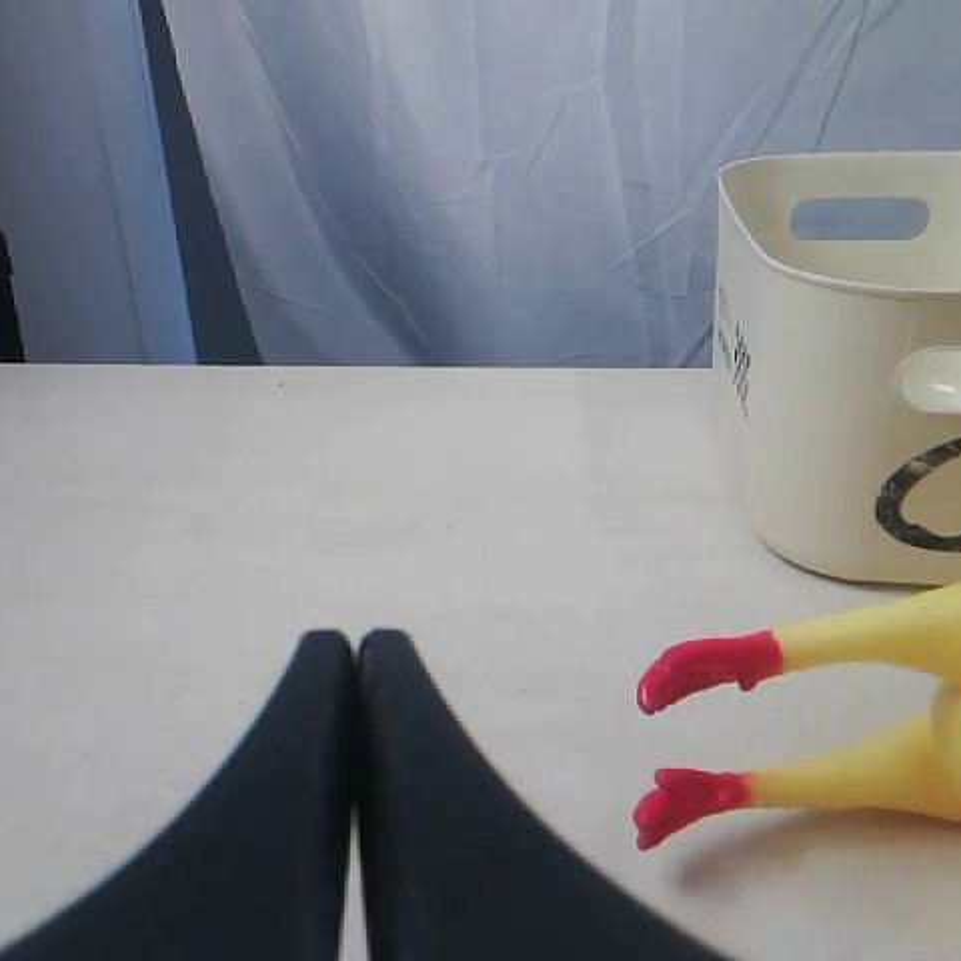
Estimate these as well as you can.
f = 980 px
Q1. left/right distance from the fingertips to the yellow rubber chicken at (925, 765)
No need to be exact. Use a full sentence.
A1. The lateral shift required before the jaws line up with the yellow rubber chicken at (925, 765) is 18 cm to the right.

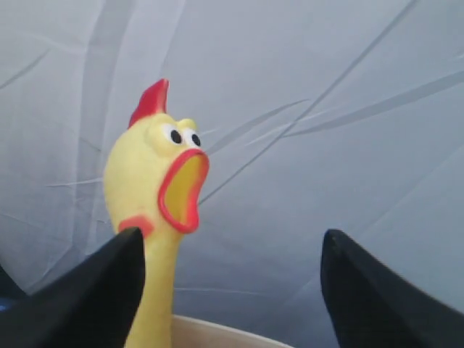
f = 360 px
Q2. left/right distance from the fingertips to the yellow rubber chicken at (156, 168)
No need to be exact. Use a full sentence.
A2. The lateral shift required before the jaws line up with the yellow rubber chicken at (156, 168) is 3 cm to the left.

